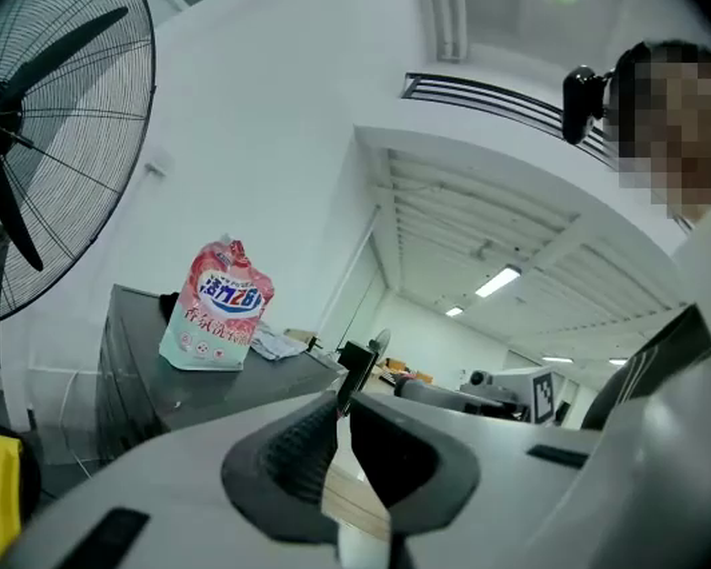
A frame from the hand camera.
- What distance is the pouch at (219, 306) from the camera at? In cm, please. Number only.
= 32.9
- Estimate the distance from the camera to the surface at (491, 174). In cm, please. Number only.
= 128.0
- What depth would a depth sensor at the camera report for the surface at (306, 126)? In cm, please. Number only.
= 101.0
